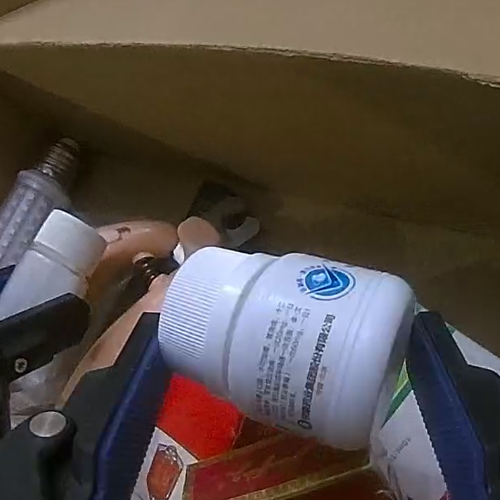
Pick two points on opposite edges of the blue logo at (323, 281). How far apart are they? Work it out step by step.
True size ~ 1.0 cm
Edges: (300, 273), (348, 291)
Size in pixels = sqrt((348 - 300)**2 + (291 - 273)**2) = 51 px
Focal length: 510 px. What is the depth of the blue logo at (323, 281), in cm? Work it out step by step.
Depth = focal length * true size / size in pixels = 510 * 1.0 / 51 = 10.0 cm
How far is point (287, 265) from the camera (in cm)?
10.2
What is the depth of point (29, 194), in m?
0.218
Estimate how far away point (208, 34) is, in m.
0.157
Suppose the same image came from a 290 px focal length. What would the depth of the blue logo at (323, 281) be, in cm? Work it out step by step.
Depth = focal length * true size / size in pixels = 290 * 1.0 / 51 = 5.7 cm
